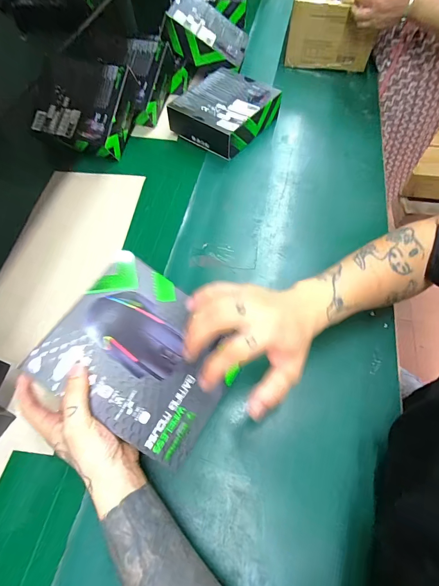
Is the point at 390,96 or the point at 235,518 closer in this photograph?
the point at 235,518

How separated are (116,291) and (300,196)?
1.276 feet

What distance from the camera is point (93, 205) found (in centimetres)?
59.0

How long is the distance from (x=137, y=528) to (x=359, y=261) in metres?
0.351

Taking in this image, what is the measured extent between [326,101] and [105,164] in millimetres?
533

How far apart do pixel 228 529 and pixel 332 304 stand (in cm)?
26.0

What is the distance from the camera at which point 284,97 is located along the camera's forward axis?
700 millimetres

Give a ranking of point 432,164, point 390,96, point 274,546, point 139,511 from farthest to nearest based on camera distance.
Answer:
1. point 432,164
2. point 390,96
3. point 274,546
4. point 139,511

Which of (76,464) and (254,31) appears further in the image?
(254,31)

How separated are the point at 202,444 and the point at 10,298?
40.7 cm

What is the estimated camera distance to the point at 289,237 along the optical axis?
50.3 cm

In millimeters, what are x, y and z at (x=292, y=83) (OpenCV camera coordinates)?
(184, -530, 757)

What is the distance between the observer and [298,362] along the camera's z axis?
279mm

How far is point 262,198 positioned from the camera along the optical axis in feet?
1.779

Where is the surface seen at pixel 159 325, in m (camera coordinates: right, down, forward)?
(-0.066, 0.036, 0.326)

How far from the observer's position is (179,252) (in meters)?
0.488

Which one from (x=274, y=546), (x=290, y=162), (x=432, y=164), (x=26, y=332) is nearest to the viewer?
(x=274, y=546)

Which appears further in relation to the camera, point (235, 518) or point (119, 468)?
point (235, 518)

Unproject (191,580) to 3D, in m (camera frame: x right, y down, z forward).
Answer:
(-0.024, 0.242, 0.252)

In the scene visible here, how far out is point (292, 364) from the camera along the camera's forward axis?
277 millimetres

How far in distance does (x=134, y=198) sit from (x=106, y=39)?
0.385 meters

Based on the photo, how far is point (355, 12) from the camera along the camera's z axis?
2.014 feet

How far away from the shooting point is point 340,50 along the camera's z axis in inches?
28.62
